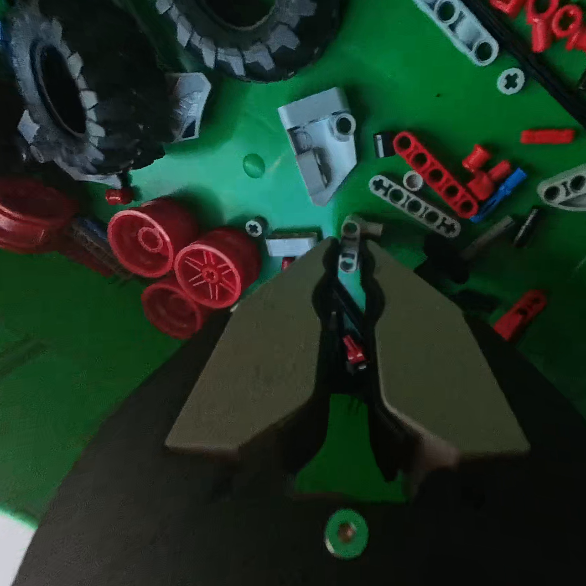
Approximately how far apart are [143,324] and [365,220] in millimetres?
120

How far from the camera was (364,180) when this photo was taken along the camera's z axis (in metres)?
0.138

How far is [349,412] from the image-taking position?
7.42 inches

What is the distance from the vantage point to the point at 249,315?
97 mm

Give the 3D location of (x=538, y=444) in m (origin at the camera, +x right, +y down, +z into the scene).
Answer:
(0.044, 0.027, 0.060)

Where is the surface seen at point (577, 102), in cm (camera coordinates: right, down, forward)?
(8.8, -5.9, 9.8)

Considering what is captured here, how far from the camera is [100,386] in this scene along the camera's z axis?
6.62 inches

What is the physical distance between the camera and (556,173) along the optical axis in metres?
0.112

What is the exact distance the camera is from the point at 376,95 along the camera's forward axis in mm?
122

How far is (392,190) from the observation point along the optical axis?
13.4 cm

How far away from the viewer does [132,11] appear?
0.138 meters

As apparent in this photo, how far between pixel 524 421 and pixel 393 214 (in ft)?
0.315

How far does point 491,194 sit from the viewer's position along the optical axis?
0.388 feet

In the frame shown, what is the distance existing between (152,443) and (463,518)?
5.3 centimetres

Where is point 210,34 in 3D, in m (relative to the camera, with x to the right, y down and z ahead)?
(-0.023, -0.076, 0.110)
